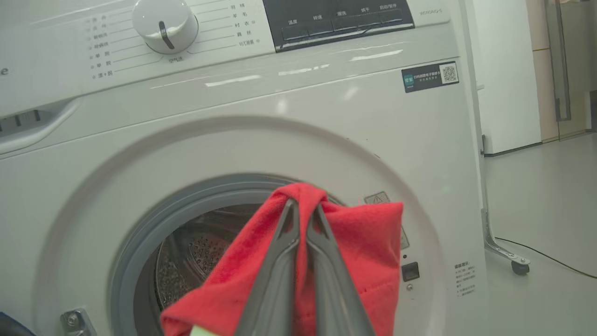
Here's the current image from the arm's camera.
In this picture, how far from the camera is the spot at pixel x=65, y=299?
23.3 cm
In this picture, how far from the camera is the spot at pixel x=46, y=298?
22.6 cm
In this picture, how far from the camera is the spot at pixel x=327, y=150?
23.8 cm
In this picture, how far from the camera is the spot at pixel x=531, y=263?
82.5 cm
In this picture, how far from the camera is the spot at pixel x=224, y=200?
23.5 cm
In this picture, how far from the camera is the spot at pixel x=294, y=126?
22.8 cm
